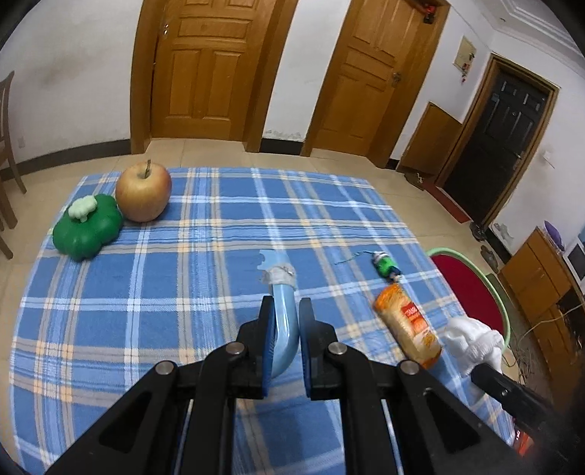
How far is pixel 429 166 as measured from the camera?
238.2 centimetres

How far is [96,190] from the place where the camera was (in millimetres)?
250

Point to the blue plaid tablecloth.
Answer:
(179,281)

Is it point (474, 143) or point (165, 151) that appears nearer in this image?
point (165, 151)

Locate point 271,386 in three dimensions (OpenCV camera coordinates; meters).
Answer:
(-0.016, 0.112, 0.150)

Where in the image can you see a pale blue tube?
(283, 323)

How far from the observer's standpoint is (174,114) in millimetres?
1474

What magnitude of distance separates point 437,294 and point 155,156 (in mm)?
1726

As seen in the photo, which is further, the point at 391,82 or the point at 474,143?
the point at 474,143

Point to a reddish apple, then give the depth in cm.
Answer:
[143, 192], 20.4 cm

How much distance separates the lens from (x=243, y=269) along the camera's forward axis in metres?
0.225

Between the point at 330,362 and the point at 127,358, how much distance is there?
160 millimetres

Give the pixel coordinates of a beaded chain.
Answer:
[384, 264]

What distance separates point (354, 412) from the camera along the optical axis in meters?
0.047

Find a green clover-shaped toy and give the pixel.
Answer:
(88, 230)

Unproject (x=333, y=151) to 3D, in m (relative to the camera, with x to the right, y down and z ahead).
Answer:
(0.402, -0.854, 2.174)

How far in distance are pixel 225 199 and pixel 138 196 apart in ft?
0.395

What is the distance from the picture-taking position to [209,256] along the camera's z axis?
0.741 ft

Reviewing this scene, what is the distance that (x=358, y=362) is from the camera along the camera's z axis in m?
0.068

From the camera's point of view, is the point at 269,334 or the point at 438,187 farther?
the point at 438,187

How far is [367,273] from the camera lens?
26.5cm

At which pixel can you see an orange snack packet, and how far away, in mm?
(408, 329), 197 mm

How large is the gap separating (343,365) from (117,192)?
257mm
